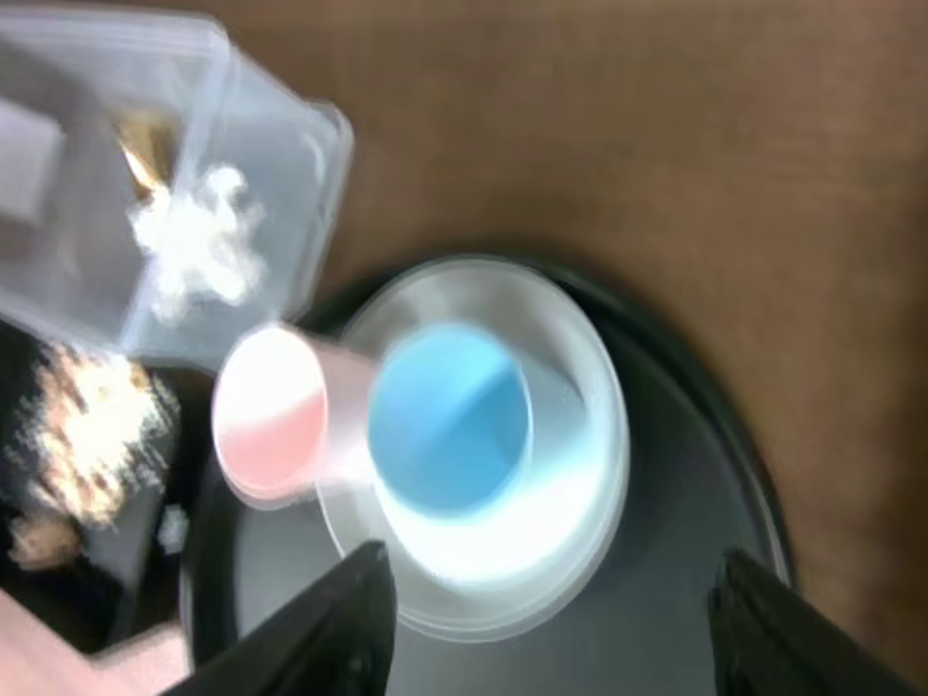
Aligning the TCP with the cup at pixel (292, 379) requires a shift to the left.
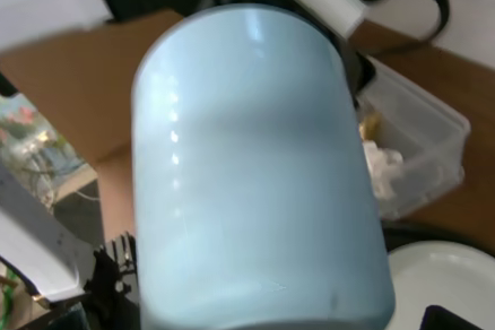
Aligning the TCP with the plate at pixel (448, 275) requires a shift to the right.
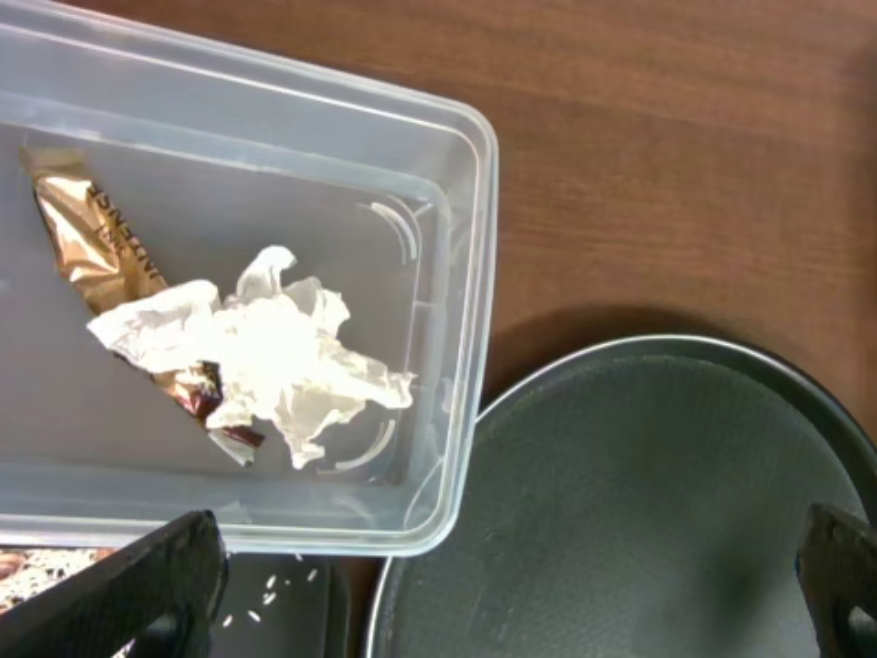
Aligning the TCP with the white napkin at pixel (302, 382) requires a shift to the left.
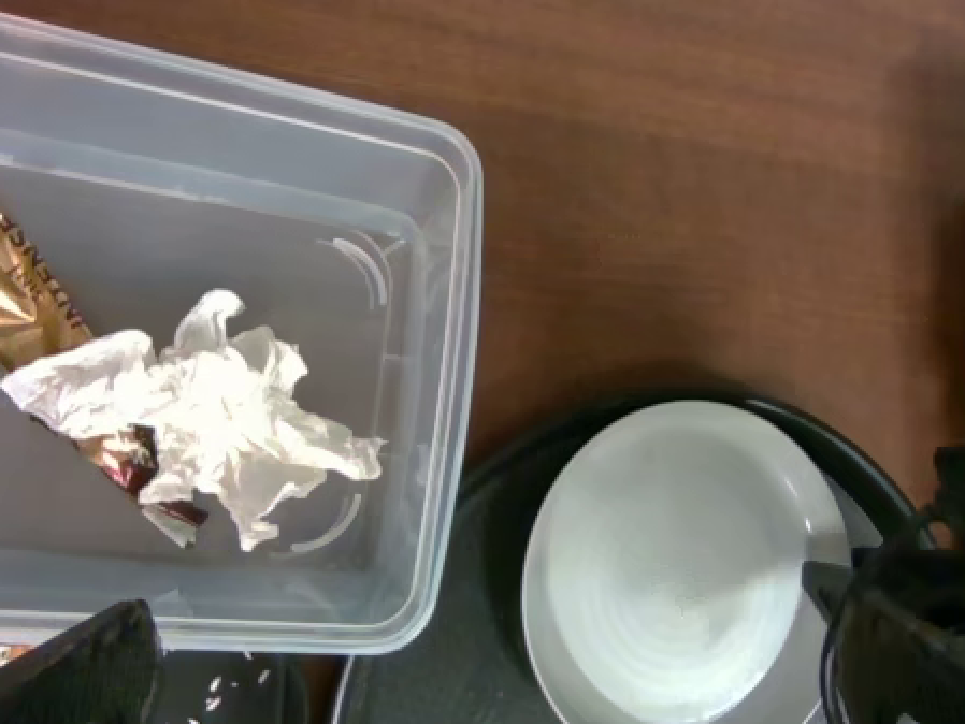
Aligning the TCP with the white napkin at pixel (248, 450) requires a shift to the left.
